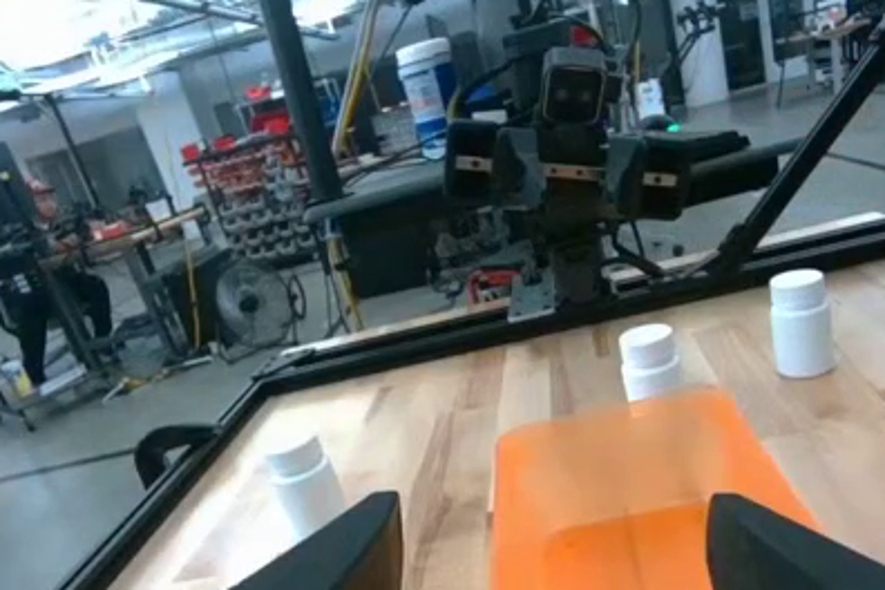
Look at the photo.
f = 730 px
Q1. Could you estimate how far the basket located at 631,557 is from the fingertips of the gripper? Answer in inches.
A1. Estimated at 12.1in.

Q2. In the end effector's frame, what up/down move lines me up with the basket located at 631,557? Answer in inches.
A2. Move the gripper 6.5in down.

